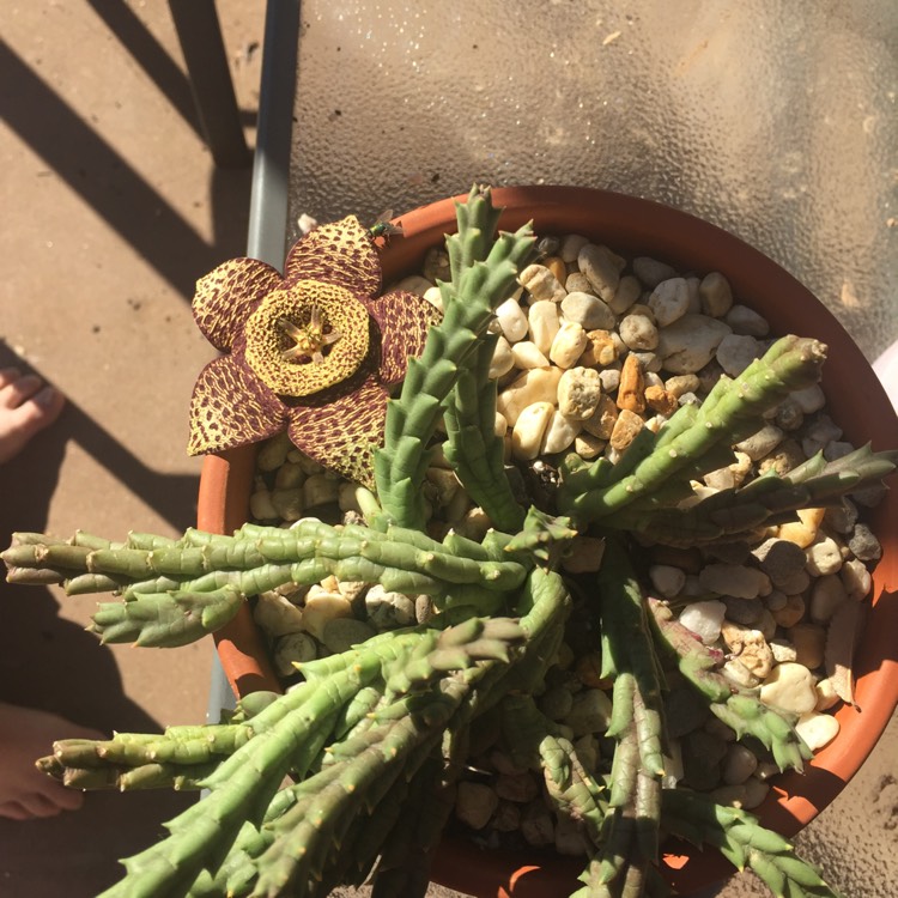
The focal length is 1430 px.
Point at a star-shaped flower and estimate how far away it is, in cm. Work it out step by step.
Position in the image: (305, 350)
Edge pixels: (200, 453), (377, 256)
Apparent size = √((377 − 200)² + (453 − 256)²) = 265 px
True size ≈ 7.2 cm
Depth = focal length × true size ÷ apparent size = 1430 × 7.2 ÷ 265 = 38.9 cm
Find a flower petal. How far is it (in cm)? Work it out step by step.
Position in the image: (344, 430)
Edge pixels: (308, 455), (388, 398)
Apparent size = √((388 − 308)² + (455 − 398)²) = 98 px
True size ≈ 2.6 cm
Depth = focal length × true size ÷ apparent size = 1430 × 2.6 ÷ 98 = 37.9 cm
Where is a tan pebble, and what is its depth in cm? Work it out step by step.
Position in the image: (631, 386)
Edge pixels: (631, 355), (631, 411)
Apparent size = 411 − 355 = 56 px
True size ≈ 1.6 cm
Depth = focal length × true size ÷ apparent size = 1430 × 1.6 ÷ 56 = 40.9 cm
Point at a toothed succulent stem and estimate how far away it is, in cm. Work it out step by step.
Position in the image: (447, 353)
Edge pixels: (387, 516), (487, 193)
Apparent size = √((487 − 387)² + (516 − 193)²) = 338 px
True size ≈ 7.9 cm
Depth = focal length × true size ÷ apparent size = 1430 × 7.9 ÷ 338 = 33.4 cm
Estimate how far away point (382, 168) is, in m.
0.45
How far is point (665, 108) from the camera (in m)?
0.46
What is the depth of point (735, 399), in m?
0.31
